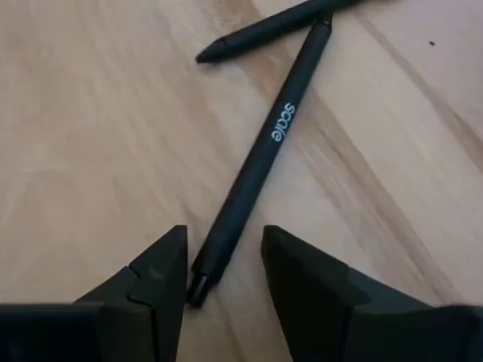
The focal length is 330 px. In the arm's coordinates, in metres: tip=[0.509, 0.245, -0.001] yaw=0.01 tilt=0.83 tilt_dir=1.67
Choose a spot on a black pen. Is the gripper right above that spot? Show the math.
Black pen: at (213, 257)
Spot straight below the gripper: (225, 237)
Error right in the picture ~ -0.004 m
Error up in the picture ~ -0.007 m
Picture right, in the arm's axes = (cos(yaw), sin(yaw)) = (cos(0.01), sin(0.01)) = (1.000, 0.010)
Picture up, in the arm's axes = (-sin(yaw), cos(yaw)) = (-0.010, 1.000)
Move = error right * picture right + error up * picture up = -0.004 * (1.000, 0.010) + (-0.007) * (-0.010, 1.000) = (-0.004, -0.007) m
Target = tip + move = (0.509, 0.245) + (-0.004, -0.007) = (0.505, 0.238) m
Distance to move = sqrt((-0.004)**2 + (-0.007)**2) = 0.008 m
Lined up (within 0.02 m)? 0.008 < 0.02, so yes
